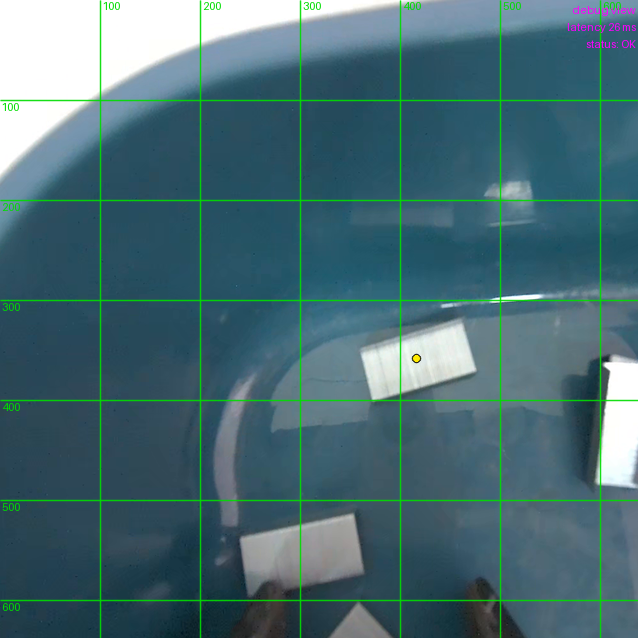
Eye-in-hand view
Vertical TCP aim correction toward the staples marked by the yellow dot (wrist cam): Up.
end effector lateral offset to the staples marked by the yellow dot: Right: 1.3 centimeters.
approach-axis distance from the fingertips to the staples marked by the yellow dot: 3.1 centimeters.
